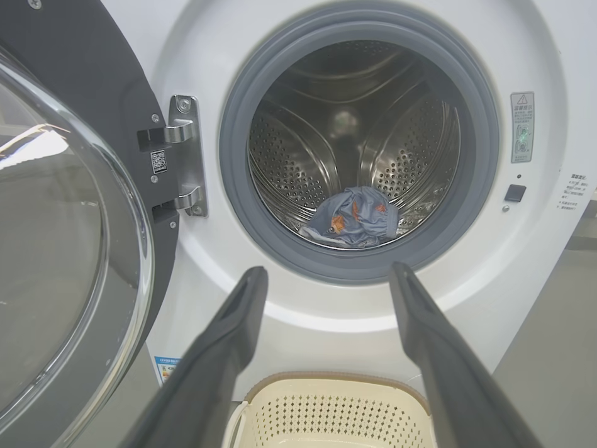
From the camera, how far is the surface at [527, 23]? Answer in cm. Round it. Roughly 24cm from the viewpoint.
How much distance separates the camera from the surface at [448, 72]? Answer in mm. That's 272mm.
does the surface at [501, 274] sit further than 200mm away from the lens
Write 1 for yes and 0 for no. 1
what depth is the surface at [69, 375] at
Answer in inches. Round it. It's about 10in away.
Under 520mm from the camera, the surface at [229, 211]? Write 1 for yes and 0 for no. 1
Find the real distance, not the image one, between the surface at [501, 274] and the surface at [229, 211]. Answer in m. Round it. My estimate is 0.36m.
